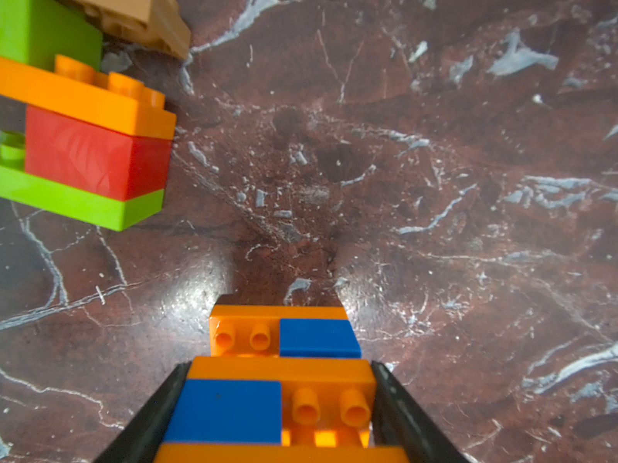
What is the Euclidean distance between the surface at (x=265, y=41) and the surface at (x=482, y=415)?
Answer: 20.6 centimeters
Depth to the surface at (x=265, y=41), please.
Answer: 9.7 centimeters
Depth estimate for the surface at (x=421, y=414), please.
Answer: 7.4 centimeters
